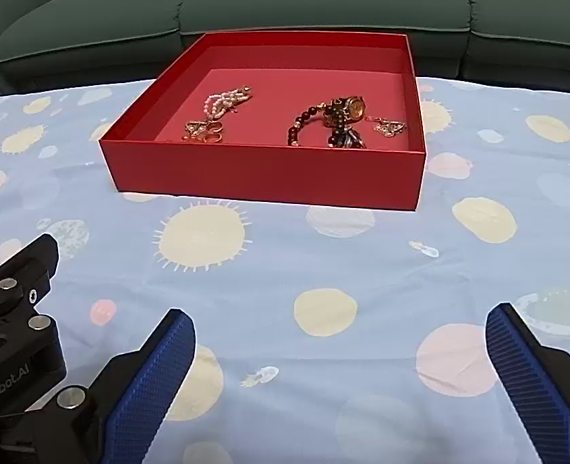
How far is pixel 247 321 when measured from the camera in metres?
0.231

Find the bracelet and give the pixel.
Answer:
(336, 125)

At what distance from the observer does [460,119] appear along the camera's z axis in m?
0.360

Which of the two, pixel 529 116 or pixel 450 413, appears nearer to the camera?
pixel 450 413

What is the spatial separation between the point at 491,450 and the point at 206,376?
14.7 centimetres

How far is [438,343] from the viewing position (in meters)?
0.207

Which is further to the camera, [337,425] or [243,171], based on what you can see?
[243,171]

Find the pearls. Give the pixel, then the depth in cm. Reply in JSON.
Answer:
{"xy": [215, 111], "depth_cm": 39.0}

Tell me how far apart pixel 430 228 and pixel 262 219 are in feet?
0.377

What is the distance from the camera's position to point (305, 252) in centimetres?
26.3

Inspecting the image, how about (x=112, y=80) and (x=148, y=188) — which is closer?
(x=148, y=188)

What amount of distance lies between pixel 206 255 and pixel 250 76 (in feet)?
0.886

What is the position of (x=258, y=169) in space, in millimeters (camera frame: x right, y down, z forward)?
(-18, -42, 280)

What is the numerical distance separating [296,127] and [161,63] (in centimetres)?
80.0

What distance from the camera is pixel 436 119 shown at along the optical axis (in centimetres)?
36.1

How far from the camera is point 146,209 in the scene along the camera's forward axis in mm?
308

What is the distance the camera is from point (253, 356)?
21.5 cm

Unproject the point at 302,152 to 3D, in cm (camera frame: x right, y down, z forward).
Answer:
(1.1, -5.1, 26.3)

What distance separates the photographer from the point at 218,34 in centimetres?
44.9
